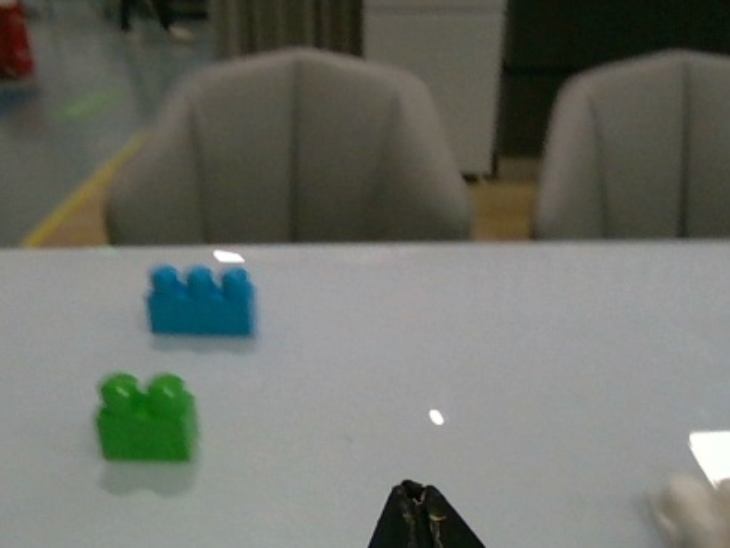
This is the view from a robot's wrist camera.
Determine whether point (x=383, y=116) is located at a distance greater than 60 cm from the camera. Yes.
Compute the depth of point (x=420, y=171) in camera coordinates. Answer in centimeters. 94.7 cm.
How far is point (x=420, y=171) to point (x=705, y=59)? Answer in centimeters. 41.8 cm.
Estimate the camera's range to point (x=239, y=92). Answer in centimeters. 99.8 cm.
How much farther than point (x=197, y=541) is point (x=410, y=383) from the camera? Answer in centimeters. 16.2 cm.
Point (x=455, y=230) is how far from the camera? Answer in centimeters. 92.2 cm.
